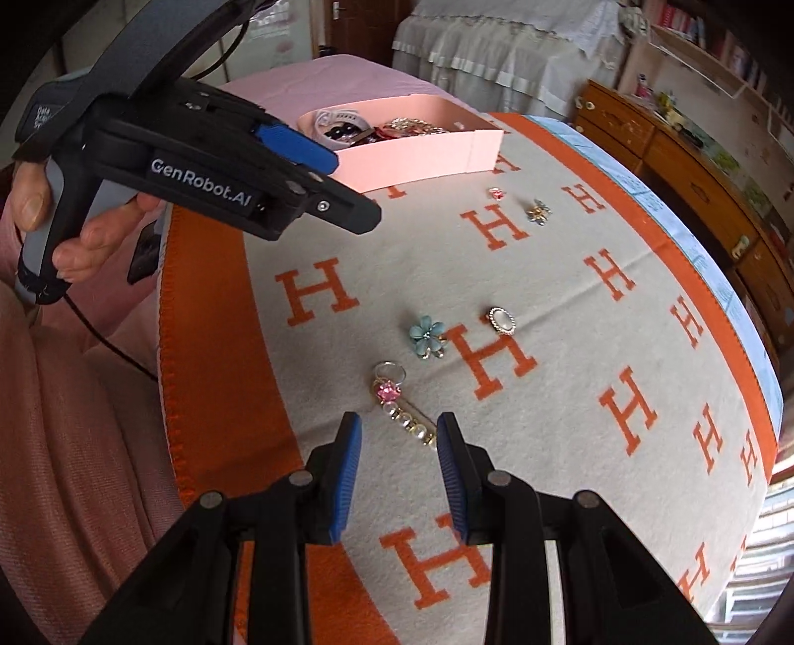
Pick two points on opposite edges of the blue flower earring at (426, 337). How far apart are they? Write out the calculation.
True size ~ 1.8 cm
Edge pixels: (413, 340), (443, 334)
Size in the image = sqrt((443 - 413)**2 + (340 - 334)**2) = 31 px
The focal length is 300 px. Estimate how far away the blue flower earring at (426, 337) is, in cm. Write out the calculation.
Depth = focal length * true size / size in the image = 300 * 1.8 / 31 = 17.4 cm
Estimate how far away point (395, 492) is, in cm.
13.3
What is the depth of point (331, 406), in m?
0.153
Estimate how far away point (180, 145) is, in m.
0.053
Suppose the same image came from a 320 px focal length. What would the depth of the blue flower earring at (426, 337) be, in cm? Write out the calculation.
Depth = focal length * true size / size in the image = 320 * 1.8 / 31 = 18.6 cm
